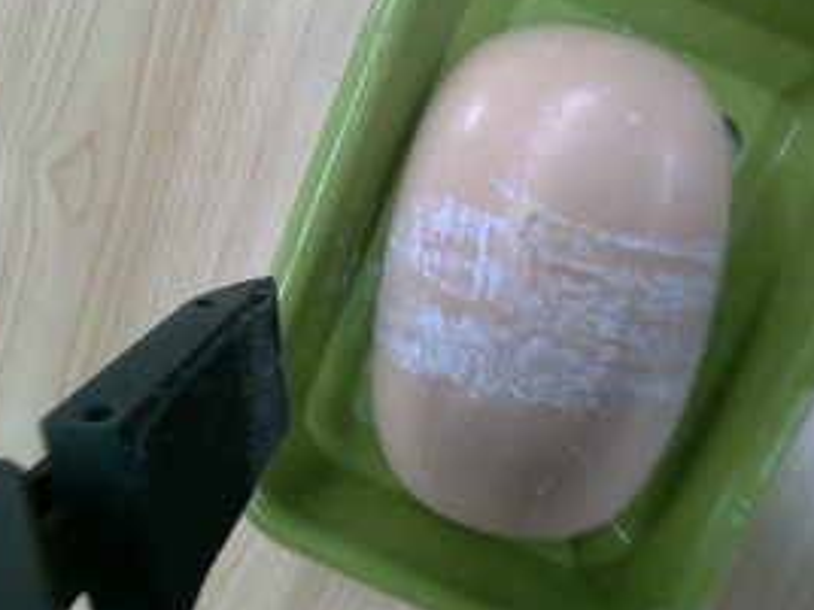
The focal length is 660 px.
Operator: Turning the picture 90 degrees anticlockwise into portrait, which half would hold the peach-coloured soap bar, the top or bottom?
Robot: Top
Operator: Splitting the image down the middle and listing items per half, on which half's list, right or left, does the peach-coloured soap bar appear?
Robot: Right
